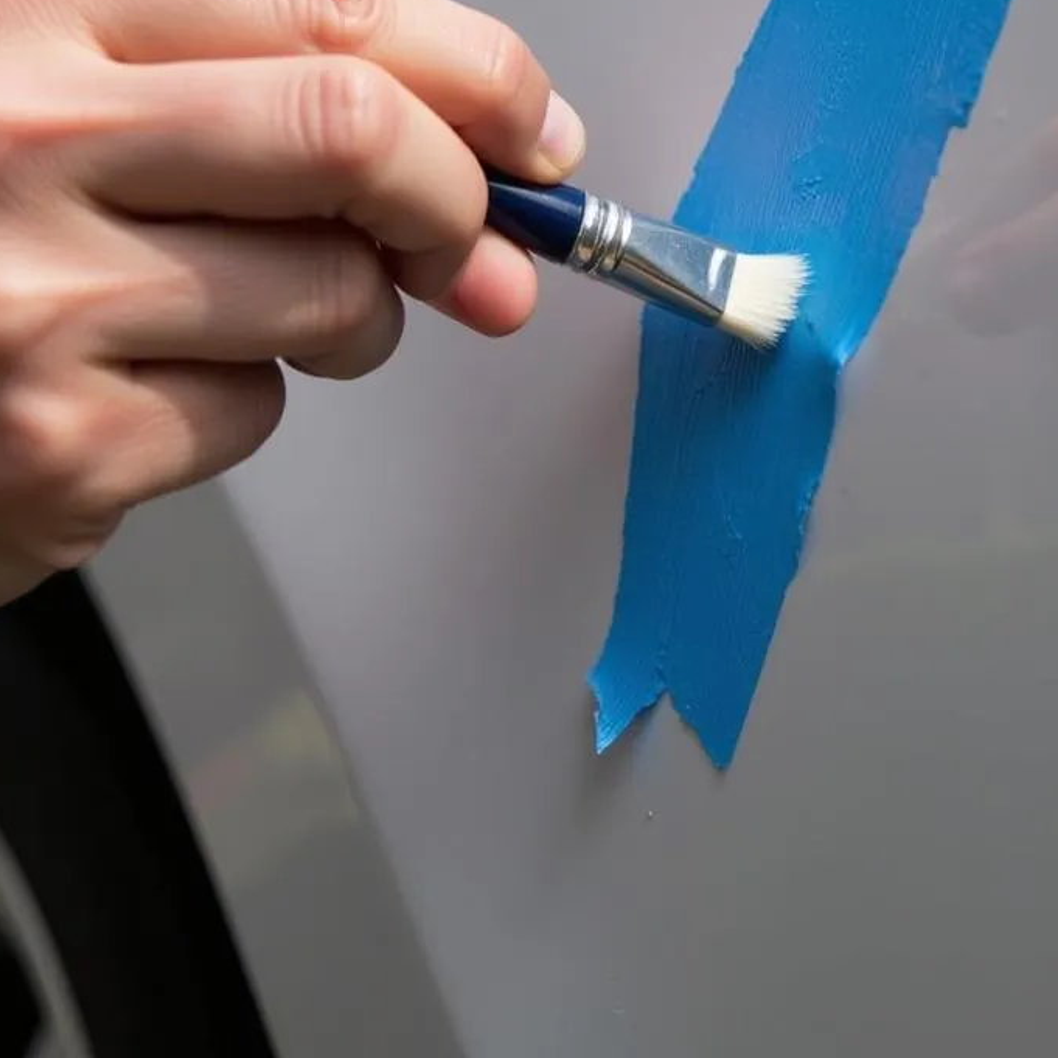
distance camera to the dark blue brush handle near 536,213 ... 17.3 in
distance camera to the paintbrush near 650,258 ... 17.6 in
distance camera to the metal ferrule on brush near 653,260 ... 17.6 in
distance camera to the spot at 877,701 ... 17.0 in
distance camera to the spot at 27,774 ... 22.3 in
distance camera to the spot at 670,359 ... 18.8 in
